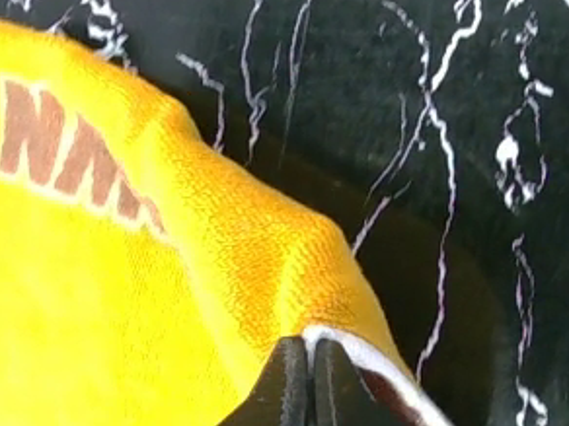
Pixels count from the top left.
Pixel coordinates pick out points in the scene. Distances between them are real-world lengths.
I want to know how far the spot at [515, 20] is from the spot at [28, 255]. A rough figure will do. Roughly 18 cm.
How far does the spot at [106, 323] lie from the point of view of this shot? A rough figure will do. Depth: 26 cm.
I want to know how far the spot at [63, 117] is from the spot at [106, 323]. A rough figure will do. Estimated: 7 cm.
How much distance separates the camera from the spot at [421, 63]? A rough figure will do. Somewhere near 22 cm.
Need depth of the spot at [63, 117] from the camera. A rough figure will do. Close to 27 cm.
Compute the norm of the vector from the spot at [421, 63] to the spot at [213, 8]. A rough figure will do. Roughly 7 cm in a straight line.
